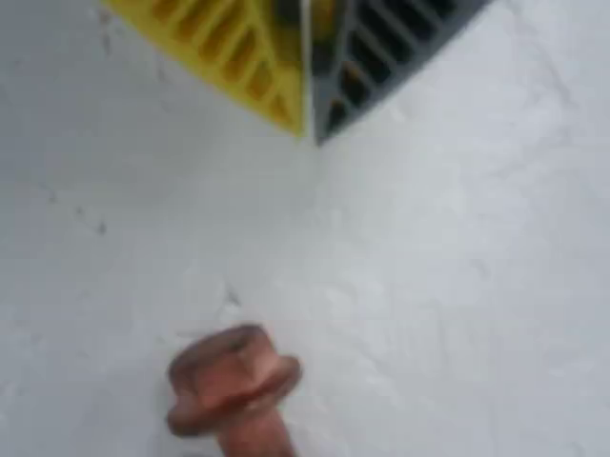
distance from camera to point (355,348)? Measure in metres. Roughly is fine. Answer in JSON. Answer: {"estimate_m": 0.15}
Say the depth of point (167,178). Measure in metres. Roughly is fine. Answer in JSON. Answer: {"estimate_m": 0.16}
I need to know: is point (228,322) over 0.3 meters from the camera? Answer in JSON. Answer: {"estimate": false}
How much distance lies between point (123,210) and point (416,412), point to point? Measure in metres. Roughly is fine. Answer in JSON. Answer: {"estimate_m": 0.12}
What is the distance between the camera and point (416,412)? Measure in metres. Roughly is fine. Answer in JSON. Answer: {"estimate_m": 0.14}
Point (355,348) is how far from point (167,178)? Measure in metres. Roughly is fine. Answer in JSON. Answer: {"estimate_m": 0.09}
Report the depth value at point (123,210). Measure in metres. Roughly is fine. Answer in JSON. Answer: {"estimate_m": 0.16}
